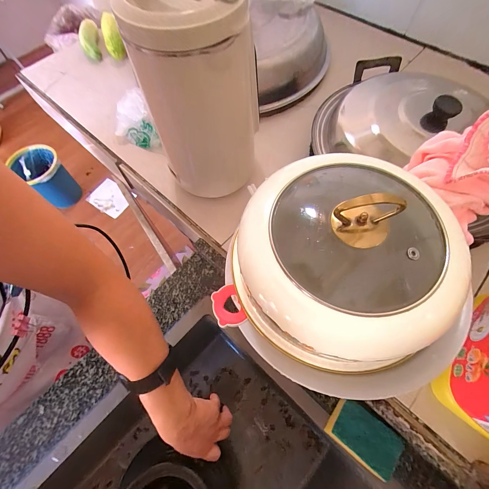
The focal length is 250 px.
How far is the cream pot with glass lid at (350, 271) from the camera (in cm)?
24.4
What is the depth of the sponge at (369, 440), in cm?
35.6
